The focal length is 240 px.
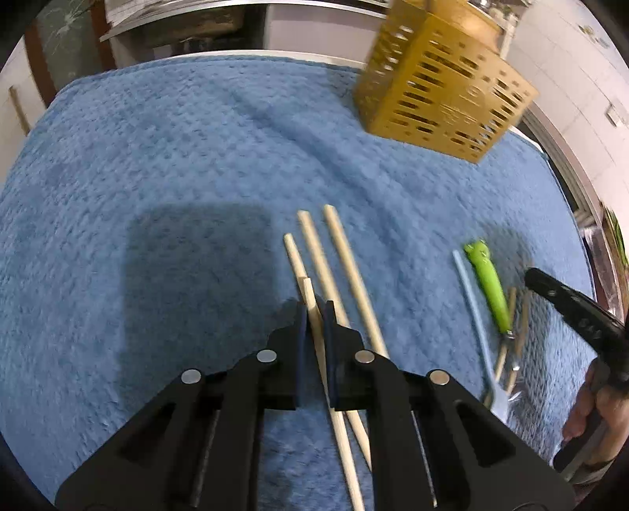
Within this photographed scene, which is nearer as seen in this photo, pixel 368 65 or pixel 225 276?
pixel 225 276

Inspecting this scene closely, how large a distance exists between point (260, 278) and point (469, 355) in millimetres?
156

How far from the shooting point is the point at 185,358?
0.108m

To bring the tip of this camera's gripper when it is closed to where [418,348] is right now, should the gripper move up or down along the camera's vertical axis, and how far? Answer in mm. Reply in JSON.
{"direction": "down", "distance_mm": 27}

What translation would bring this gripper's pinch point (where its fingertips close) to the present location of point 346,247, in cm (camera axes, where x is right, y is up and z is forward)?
(2.0, 3.6, 1.7)

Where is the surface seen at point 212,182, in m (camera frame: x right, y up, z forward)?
(-0.069, 0.046, 0.151)

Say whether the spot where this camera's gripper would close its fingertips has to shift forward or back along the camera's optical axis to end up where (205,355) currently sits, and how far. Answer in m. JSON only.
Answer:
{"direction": "back", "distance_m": 0.019}

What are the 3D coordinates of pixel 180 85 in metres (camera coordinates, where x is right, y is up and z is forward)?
(-0.146, 0.180, 0.189)

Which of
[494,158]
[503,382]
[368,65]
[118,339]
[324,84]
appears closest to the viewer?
[118,339]

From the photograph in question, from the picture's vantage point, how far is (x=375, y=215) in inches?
6.48

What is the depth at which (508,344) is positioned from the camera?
0.486 ft

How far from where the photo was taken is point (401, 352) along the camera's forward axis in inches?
5.22

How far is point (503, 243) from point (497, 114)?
132 millimetres

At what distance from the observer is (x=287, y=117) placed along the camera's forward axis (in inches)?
7.41

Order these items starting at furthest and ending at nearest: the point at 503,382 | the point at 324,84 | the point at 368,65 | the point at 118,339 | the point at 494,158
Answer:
the point at 494,158 > the point at 324,84 > the point at 368,65 > the point at 503,382 > the point at 118,339

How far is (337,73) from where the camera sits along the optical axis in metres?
0.241

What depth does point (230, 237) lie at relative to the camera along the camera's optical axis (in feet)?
0.457

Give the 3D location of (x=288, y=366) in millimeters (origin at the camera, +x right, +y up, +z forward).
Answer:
(-8, -36, 70)

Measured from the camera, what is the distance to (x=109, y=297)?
10.9cm

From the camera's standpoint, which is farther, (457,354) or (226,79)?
(226,79)

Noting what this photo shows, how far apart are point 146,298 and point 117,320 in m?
0.026

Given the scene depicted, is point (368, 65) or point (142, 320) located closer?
point (142, 320)

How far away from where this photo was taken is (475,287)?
0.162m

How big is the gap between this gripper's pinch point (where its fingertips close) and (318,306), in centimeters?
0.5

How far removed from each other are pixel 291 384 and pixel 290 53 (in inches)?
14.22

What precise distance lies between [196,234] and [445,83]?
8.59 inches

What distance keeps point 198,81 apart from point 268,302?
0.242 meters
